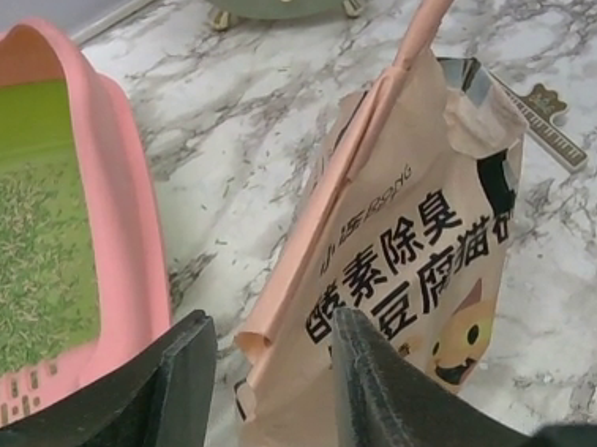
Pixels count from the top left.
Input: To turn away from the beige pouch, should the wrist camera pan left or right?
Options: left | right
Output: left
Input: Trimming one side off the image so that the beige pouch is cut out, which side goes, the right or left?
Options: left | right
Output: right
